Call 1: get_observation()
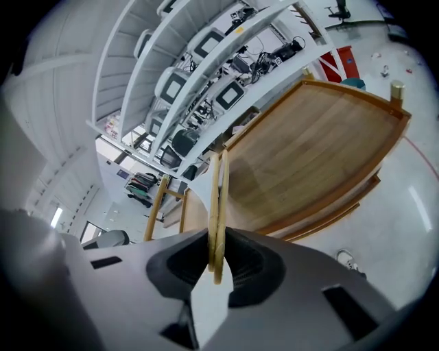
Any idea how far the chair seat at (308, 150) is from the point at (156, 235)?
Around 379.6 centimetres

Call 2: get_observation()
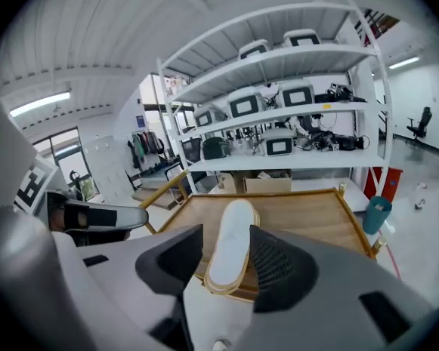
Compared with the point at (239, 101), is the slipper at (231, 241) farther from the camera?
No

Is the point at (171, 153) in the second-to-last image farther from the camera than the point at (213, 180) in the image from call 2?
No

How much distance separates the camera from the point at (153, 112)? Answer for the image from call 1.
Around 86.6 centimetres

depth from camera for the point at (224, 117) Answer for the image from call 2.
Around 118.6 centimetres

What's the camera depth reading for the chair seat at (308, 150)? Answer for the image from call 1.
Around 13.9 centimetres

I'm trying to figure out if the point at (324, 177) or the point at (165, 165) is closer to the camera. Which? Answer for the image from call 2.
The point at (324, 177)

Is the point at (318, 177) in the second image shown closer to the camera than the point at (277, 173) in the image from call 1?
No

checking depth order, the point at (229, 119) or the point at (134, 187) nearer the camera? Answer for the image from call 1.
The point at (229, 119)

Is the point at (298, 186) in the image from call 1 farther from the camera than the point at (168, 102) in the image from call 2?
No

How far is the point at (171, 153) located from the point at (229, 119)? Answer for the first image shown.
Around 107.2 centimetres

